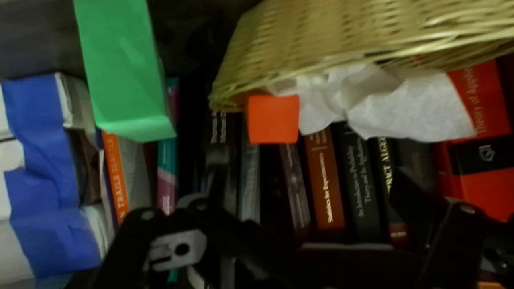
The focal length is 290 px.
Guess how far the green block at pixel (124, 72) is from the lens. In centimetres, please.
Somewhere near 15cm.
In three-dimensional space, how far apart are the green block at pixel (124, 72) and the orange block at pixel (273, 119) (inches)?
It comes to 4in.
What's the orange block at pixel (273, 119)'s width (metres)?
I'd put it at 0.04m.
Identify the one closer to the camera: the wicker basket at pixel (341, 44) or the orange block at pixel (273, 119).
The closer one is the wicker basket.
